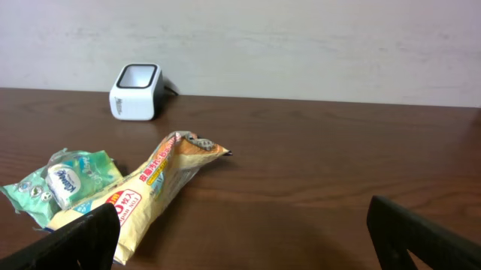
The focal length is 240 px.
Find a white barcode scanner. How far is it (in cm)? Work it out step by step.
Pixel: (137, 88)
Edges: (110, 92), (163, 92)
Apparent span = 163 - 110 = 53 px
Real span ≈ 10.7 cm
Distance = focal length * real span / apparent span = 240 * 10.7 / 53 = 48.5 cm
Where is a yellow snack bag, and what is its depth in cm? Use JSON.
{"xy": [143, 195], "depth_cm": 23.4}
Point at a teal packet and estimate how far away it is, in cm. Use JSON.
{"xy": [79, 175], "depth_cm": 28.6}
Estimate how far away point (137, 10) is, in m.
0.527
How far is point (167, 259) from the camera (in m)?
0.250
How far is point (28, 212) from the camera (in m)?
0.278
